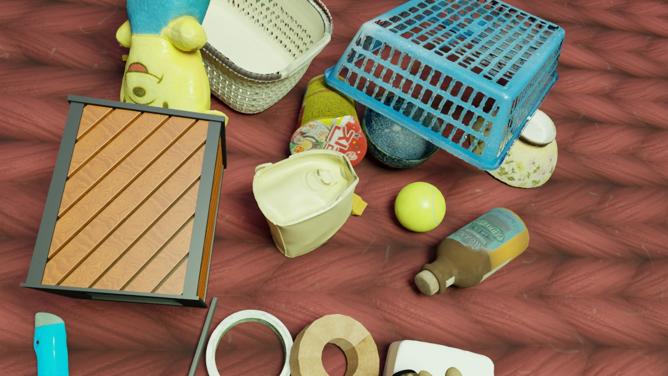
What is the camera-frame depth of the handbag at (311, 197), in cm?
55.8
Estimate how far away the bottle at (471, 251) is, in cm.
60.0
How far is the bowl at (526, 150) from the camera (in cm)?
72.5
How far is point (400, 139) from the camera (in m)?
0.65
